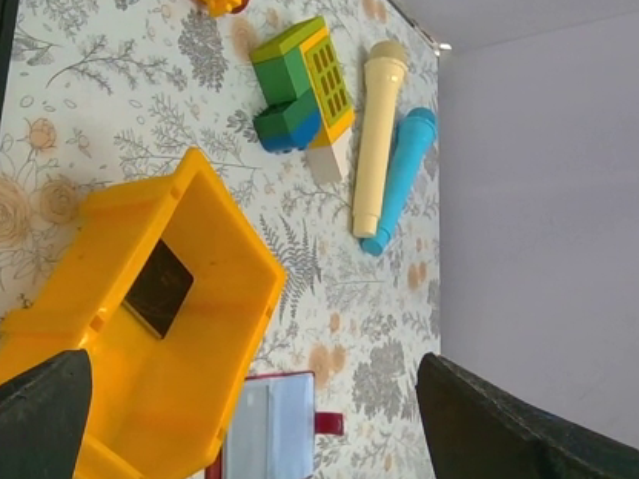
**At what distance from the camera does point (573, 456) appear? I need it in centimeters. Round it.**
8 centimeters

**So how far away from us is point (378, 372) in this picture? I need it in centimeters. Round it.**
72 centimeters

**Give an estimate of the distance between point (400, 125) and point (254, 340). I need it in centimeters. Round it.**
51 centimeters

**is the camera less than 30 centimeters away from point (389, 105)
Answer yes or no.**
no

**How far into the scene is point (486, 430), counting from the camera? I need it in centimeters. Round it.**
11 centimeters

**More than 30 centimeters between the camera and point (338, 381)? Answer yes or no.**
yes

